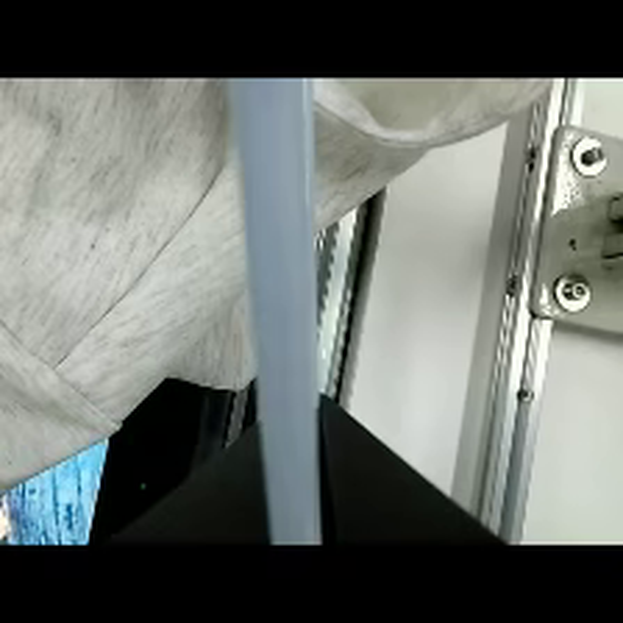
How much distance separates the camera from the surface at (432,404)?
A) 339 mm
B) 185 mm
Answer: A) 339 mm
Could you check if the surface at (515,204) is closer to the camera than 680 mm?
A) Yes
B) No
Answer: A) Yes
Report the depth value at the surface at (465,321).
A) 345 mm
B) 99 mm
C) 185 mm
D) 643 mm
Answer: A) 345 mm
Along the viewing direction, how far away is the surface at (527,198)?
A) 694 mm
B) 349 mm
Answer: B) 349 mm
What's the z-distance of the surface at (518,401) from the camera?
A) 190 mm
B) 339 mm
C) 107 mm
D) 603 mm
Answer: B) 339 mm
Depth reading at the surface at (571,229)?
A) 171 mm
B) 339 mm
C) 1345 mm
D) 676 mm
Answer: B) 339 mm
